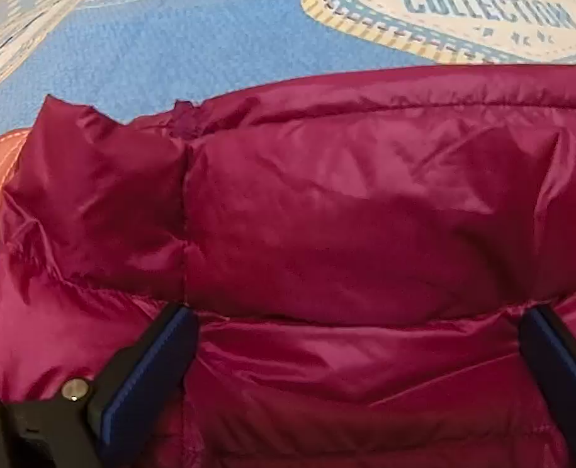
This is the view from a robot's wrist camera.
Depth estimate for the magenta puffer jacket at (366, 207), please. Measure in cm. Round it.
10 cm

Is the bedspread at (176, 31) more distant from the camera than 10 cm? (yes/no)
yes

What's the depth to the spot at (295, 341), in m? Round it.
0.11 m

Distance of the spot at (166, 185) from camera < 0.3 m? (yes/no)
yes

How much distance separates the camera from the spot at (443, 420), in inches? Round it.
4 in

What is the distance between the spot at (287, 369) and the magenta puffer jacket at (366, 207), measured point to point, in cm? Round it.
5 cm

